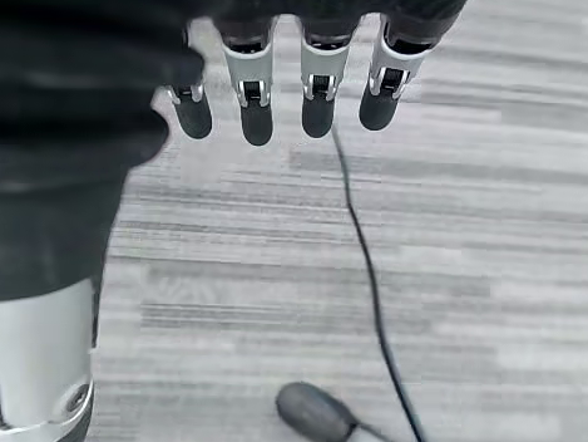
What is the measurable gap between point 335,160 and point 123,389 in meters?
0.460

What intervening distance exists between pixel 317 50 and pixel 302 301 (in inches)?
19.12

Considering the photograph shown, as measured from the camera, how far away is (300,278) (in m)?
0.595

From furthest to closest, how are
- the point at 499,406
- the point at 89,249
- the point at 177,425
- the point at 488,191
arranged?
the point at 488,191, the point at 499,406, the point at 177,425, the point at 89,249

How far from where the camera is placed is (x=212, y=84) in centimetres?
63.0

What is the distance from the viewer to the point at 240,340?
56.3 cm

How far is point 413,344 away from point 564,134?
434mm

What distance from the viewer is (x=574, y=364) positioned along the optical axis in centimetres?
64.2

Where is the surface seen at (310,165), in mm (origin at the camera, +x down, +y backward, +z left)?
(-88, -631, -25)

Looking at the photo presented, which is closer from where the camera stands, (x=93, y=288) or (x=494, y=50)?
(x=93, y=288)

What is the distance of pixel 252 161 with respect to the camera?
0.616 metres

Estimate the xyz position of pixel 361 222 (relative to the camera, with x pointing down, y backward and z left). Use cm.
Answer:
(0.3, -62.8, -10.2)

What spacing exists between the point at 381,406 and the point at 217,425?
232mm

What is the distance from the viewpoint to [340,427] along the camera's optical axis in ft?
1.833

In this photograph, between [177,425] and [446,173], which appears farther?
[446,173]

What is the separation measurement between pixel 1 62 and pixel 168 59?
1.01 inches

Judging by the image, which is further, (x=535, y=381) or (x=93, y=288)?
(x=535, y=381)

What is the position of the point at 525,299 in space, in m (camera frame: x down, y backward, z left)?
(0.118, -0.649, -0.345)

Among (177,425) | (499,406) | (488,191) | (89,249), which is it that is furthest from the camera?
(488,191)

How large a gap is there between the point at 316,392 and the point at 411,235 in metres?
0.273

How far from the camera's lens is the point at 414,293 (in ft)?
2.039

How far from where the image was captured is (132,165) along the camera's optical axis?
64 millimetres

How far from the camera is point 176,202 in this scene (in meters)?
0.584
